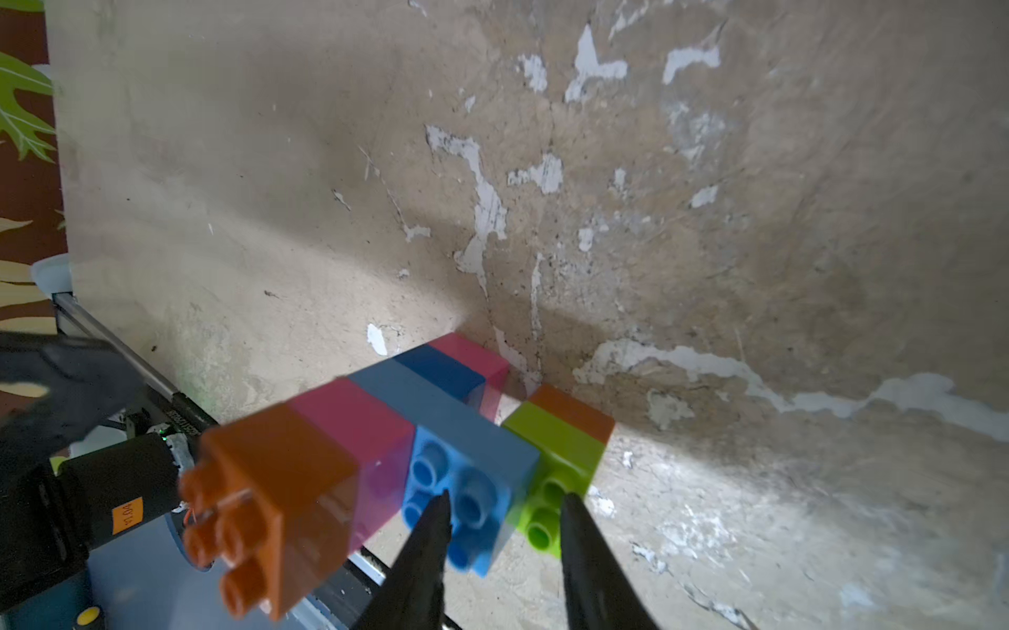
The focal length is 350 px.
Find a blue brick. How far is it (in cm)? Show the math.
Pixel: (436, 366)
Opposite edges: (408, 350), (482, 395)
Size in the image = √((482 − 408)² + (395 − 350)²) = 87 px
Actual size ≈ 3.3 cm
Distance = focal length × actual size ÷ size in the image = 350 × 3.3 ÷ 87 = 13.3 cm
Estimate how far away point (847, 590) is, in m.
0.111
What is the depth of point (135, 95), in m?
0.269
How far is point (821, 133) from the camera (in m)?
0.099
